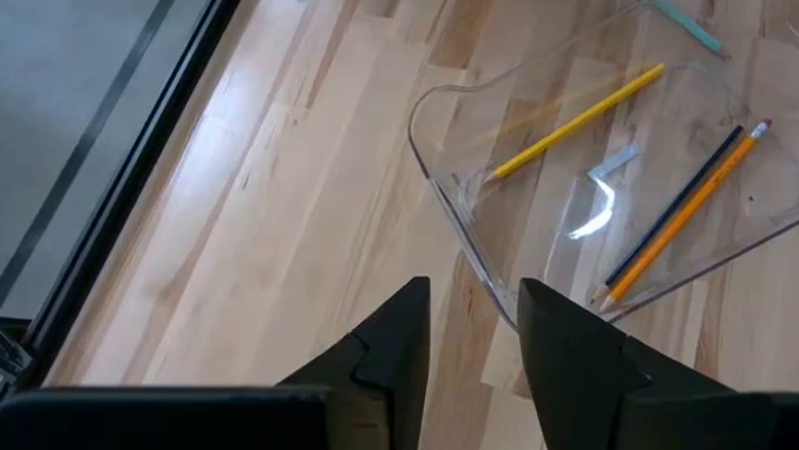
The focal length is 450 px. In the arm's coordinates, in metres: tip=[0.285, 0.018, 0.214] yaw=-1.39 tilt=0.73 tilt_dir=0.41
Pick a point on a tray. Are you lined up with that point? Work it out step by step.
Tray: pixel (549, 198)
Where the gripper would land, going straight down: (521, 359)
Error right in the picture ≈ 0.030 m
Error up in the picture ≈ 0.120 m
Picture right, in the arm's axes = (cos(yaw), sin(yaw)) = (cos(-1.39), sin(-1.39)) = (0.180, -0.984)
Picture up, in the arm's axes = (-sin(yaw), cos(yaw)) = (0.984, 0.180)
Move = error right × picture right + error up × picture up = 0.030 × (0.180, -0.984) + 0.120 × (0.984, 0.180) = (0.123, -0.008) m
Goal = tip + move = (0.285, 0.018) + (0.123, -0.008) = (0.408, 0.010) m
Distance to move = √(0.123² + (-0.008)²) = 0.123 m
Lined up (within 0.02 m)? 0.123 ≥ 0.02, so no
